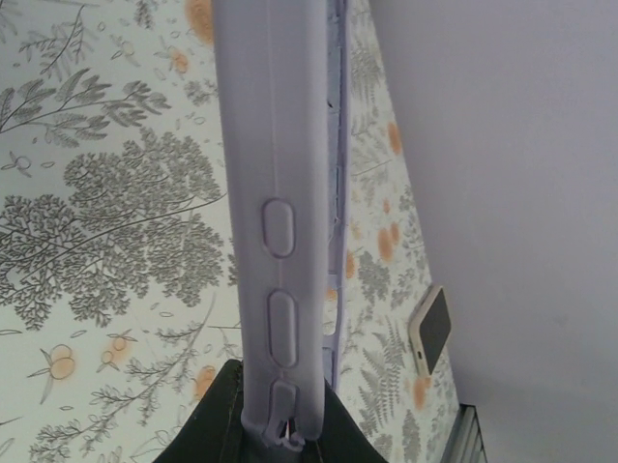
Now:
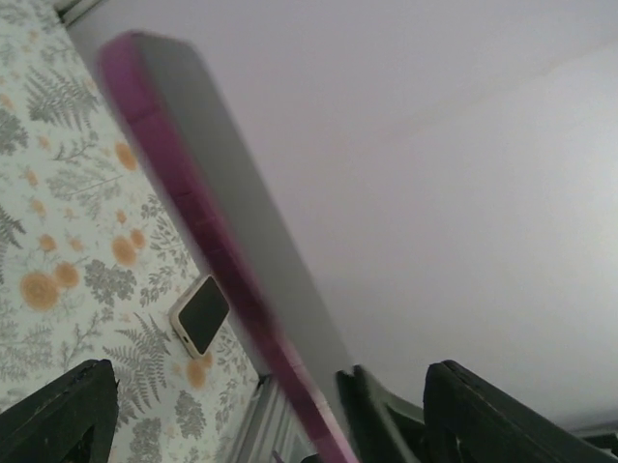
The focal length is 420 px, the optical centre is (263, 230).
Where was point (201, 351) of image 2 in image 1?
[430, 371]
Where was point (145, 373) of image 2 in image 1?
[387, 384]
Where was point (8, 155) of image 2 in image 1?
hidden
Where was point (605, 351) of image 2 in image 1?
out of view
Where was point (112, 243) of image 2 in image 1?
[378, 234]
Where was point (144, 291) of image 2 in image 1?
[394, 293]
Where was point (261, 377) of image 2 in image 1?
[462, 407]
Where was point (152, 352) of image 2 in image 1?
[393, 362]
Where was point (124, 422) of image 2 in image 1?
[369, 434]
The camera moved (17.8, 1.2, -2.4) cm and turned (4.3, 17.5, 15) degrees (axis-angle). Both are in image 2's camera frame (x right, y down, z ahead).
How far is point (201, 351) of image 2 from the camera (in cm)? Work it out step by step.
Same point in image 1: (430, 371)
Lens distortion: small
With the camera's turn undone = (430, 371) rotated by (-4.3, -17.5, -15) degrees = (329, 364)
Parallax in x = 329 − 201 = 128 px
Pixels from centre = 329 − 263 = 66 px
Depth = (focal length × move right − pixels from centre × move ahead) / parallax = (420 × 17.8 − 66 × (-2.4)) / 128 = (7476 − (-158.4)) / 128 = 7634.4 / 128 = 59.6 cm
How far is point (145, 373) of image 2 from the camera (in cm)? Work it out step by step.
Same point in image 1: (387, 384)
Lens distortion: small
With the camera's turn undone = (387, 384) rotated by (-4.3, -17.5, -15) degrees = (296, 391)
Parallax in x = 296 − 145 = 151 px
Pixels from centre = 296 − 263 = 33 px
Depth = (focal length × move right − pixels from centre × move ahead) / parallax = (420 × 17.8 − 33 × (-2.4)) / 151 = (7476 − (-79.2)) / 151 = 7555.2 / 151 = 50.0 cm
